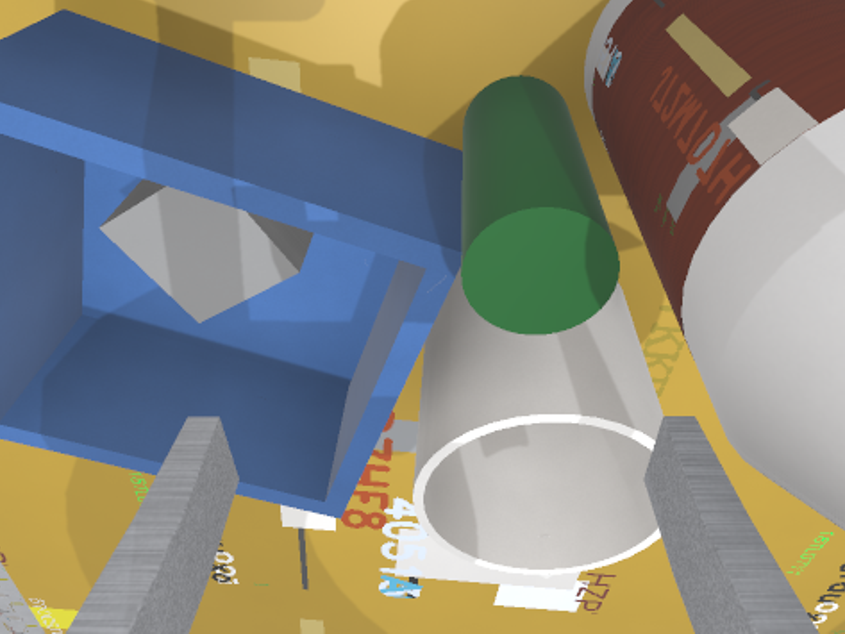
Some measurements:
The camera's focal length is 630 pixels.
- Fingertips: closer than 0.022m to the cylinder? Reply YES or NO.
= NO
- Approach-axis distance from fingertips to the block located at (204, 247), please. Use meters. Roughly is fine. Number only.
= 0.06
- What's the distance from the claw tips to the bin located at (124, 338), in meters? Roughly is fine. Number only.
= 0.16
